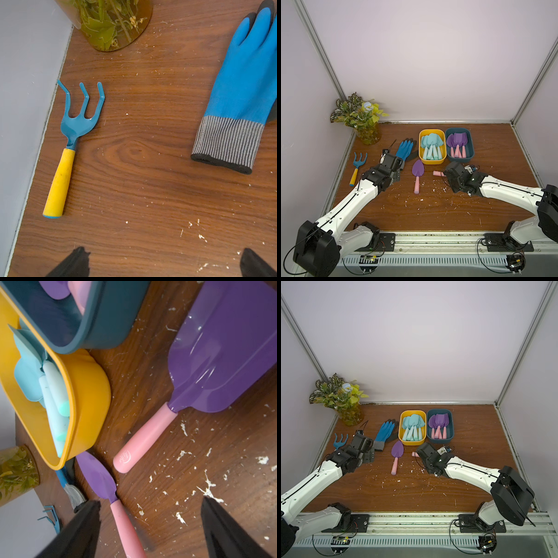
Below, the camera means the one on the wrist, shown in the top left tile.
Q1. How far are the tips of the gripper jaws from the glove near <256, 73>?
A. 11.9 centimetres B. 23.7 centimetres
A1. B

